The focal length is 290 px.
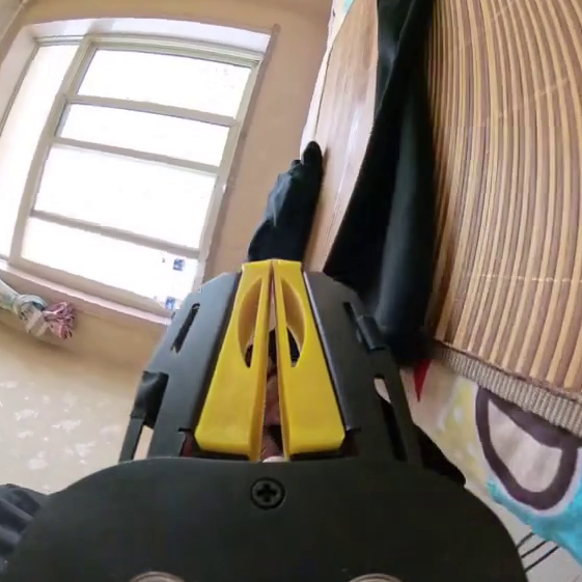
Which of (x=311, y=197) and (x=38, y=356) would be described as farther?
(x=38, y=356)

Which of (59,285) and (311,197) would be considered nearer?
(311,197)

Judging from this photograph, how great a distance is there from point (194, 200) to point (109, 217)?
1.740 feet

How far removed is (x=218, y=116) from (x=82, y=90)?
100.6cm

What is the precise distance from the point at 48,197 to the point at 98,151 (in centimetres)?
46.1

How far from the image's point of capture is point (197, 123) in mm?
1413

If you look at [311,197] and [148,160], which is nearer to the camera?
[311,197]

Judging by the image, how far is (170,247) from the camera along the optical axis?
1.472 metres

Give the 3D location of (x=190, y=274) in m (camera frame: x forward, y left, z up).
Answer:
(1.490, 0.539, 0.086)

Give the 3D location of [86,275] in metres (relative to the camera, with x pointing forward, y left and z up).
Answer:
(1.458, 1.212, 0.076)

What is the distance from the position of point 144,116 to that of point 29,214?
0.992 m

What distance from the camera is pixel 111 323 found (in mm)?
1374

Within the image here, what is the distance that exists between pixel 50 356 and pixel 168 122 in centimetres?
148.3

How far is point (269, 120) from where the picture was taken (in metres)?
1.266

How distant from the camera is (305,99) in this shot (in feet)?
4.131

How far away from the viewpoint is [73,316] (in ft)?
4.293

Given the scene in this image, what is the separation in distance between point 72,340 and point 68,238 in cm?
62.1

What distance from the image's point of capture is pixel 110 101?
1.318 meters

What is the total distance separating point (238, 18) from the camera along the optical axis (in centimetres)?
114.1

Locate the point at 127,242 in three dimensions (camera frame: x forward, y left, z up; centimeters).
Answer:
(145.4, 92.2, 26.6)

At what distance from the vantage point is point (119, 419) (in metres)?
1.060
